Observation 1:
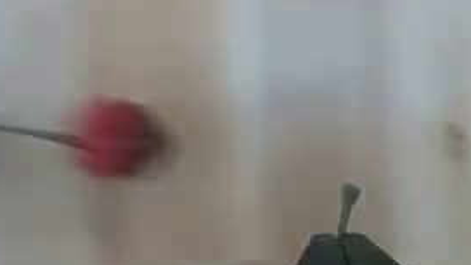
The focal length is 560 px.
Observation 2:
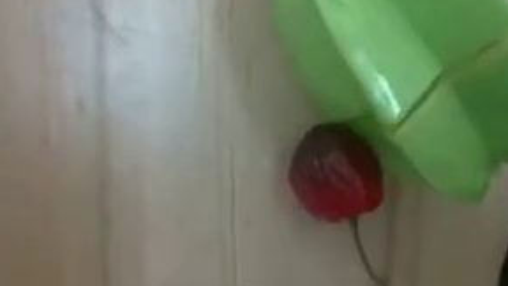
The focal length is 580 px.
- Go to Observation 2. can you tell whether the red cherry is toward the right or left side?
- right
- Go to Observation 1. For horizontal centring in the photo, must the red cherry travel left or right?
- right
